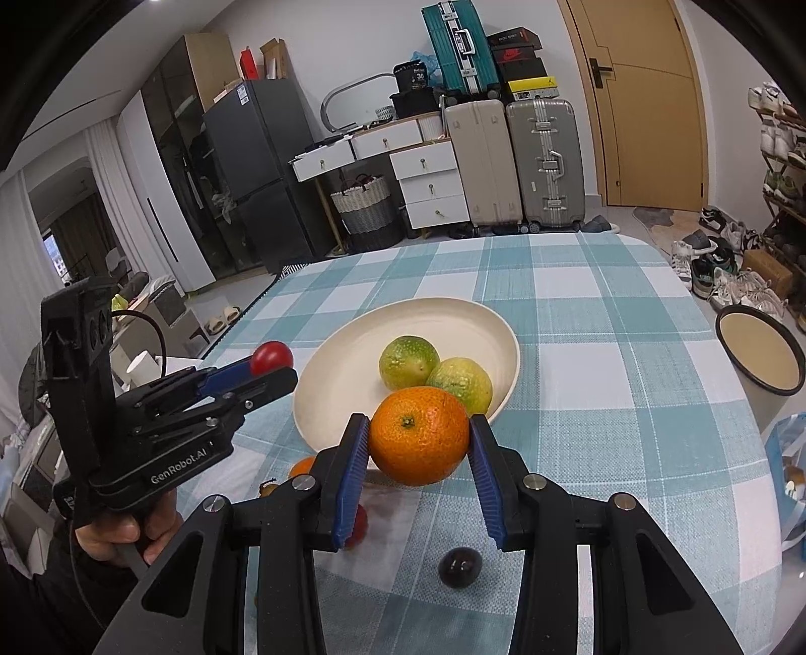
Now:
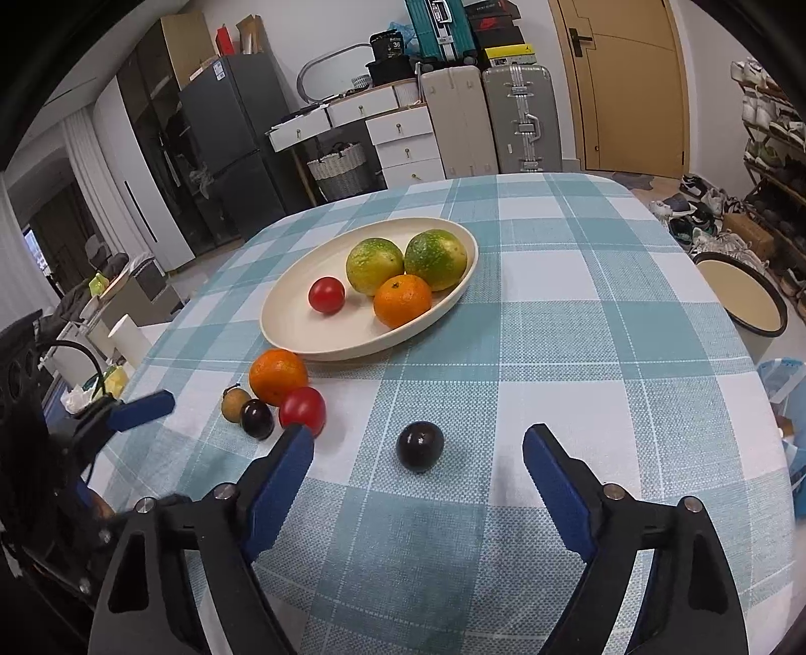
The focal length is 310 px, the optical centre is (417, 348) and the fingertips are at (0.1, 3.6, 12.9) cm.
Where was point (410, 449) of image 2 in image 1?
[453, 573]
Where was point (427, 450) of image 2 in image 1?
[467, 573]
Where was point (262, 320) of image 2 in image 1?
[295, 411]
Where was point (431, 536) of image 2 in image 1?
[466, 640]
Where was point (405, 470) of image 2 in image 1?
[445, 586]
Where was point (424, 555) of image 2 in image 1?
out of view
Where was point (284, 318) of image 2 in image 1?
[316, 406]
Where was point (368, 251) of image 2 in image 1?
[400, 355]
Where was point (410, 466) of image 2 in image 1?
[451, 585]
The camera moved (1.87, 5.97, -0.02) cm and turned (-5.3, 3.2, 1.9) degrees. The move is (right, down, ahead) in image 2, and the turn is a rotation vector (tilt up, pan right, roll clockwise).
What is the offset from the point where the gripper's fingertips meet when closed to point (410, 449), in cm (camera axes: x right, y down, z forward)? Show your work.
Same point in image 1: (453, 573)
Lens distortion: too large to triangulate
Estimated depth ≈ 14.7 cm
Right of the camera ≈ -0.3 cm
Down from the camera ≈ 5.0 cm
From the fingertips = (right, down, depth) - fingertips = (-0.3, 5.0, 14.7) - (0.1, 3.6, 12.9) = (-0.4, 1.4, 1.8) cm
Between the fingers? maybe
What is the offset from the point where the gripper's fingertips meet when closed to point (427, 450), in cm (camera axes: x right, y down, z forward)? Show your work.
Same point in image 1: (467, 573)
Lens distortion: too large to triangulate
Estimated depth ≈ 14.6 cm
Right of the camera ≈ 0.5 cm
Down from the camera ≈ 5.0 cm
From the fingertips = (right, down, depth) - fingertips = (0.5, 5.0, 14.6) - (0.1, 3.6, 12.9) = (0.4, 1.4, 1.7) cm
Between the fingers? maybe
